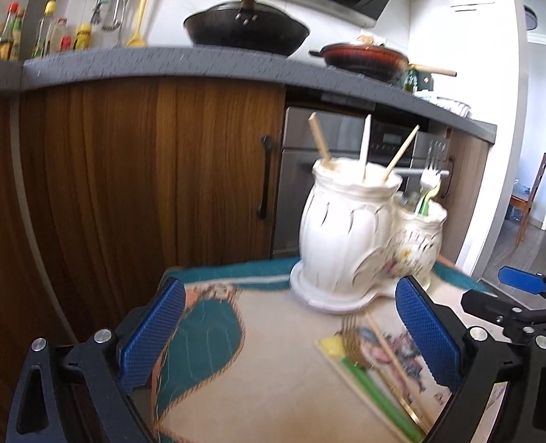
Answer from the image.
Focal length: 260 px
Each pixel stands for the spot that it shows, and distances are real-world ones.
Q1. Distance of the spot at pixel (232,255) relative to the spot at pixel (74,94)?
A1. 405 millimetres

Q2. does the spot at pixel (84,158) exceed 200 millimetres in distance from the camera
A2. yes

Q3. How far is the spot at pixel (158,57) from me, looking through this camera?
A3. 288 millimetres

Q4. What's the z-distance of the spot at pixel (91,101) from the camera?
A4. 290 millimetres

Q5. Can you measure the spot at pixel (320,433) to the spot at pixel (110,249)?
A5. 416 millimetres

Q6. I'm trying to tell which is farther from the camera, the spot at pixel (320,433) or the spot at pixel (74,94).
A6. the spot at pixel (74,94)

